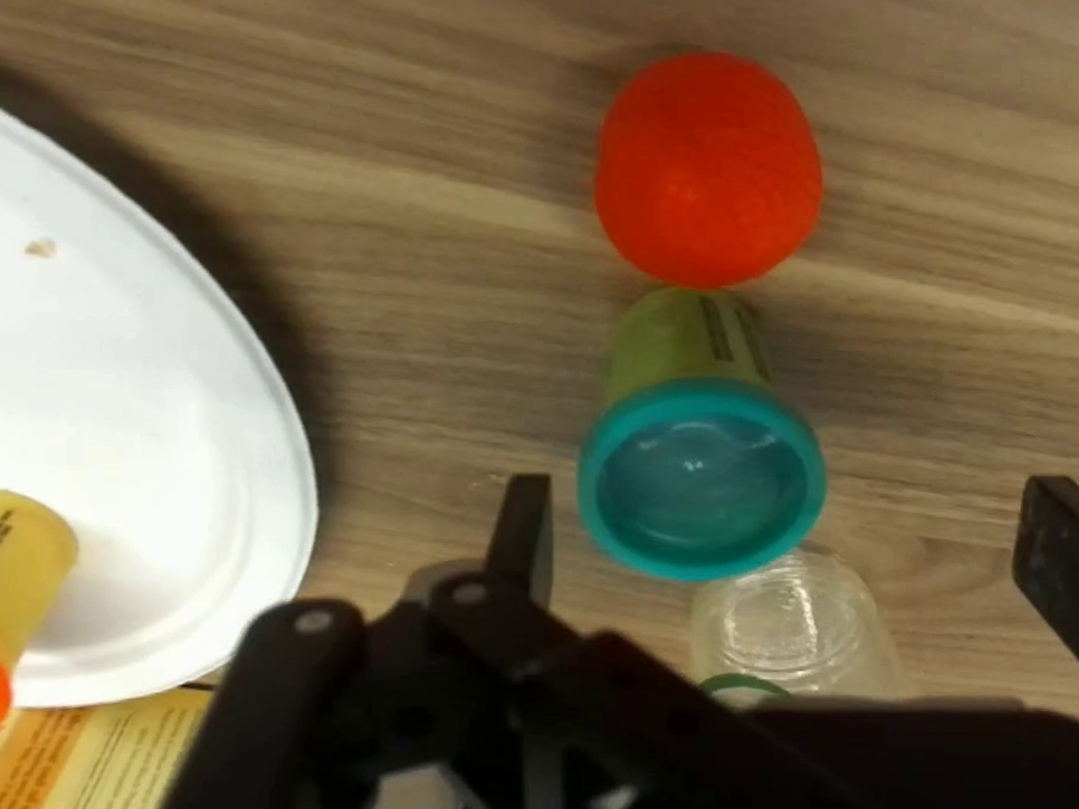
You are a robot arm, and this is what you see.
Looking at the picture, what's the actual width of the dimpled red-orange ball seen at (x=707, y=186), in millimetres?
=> 41 millimetres
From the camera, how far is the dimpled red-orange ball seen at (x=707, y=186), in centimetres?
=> 14.9 centimetres
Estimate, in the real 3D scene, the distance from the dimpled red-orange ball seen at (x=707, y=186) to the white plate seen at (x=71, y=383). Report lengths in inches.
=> 7.0 inches
